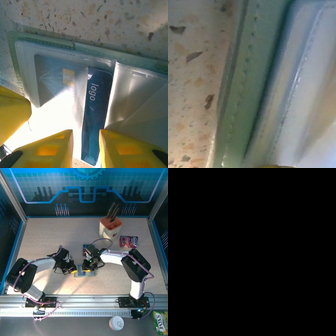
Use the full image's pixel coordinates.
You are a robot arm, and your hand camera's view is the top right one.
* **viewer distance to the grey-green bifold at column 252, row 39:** 7 cm.
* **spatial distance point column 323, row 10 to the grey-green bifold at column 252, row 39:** 2 cm.
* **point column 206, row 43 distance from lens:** 7 cm.
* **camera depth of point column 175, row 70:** 7 cm.
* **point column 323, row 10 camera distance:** 7 cm.
